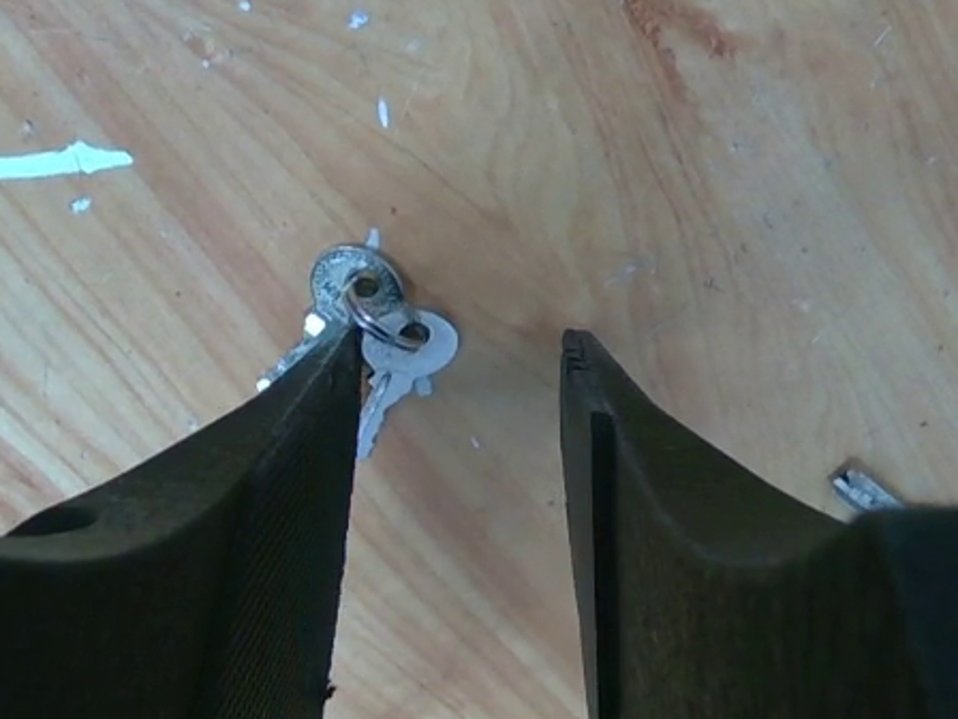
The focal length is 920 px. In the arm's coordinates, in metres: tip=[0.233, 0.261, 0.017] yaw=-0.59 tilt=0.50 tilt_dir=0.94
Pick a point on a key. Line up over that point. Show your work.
Key: pixel (405, 366)
Where the gripper would land: (464, 343)
Offset right in the picture ~ -0.010 m
Offset up in the picture ~ -0.004 m
Picture right, in the arm's axes = (cos(yaw), sin(yaw)) = (cos(-0.59), sin(-0.59)) = (0.831, -0.556)
Picture up, in the arm's axes = (-sin(yaw), cos(yaw)) = (0.556, 0.831)
Move = offset right * picture right + offset up * picture up = -0.010 * (0.831, -0.556) + (-0.004) * (0.556, 0.831) = (-0.011, 0.002) m
Goal = tip + move = (0.233, 0.261) + (-0.011, 0.002) = (0.222, 0.263) m
Length of the move = sqrt((-0.011)**2 + 0.002**2) = 0.011 m
Lined up before the move (within 0.02 m)? 0.011 < 0.02, so yes
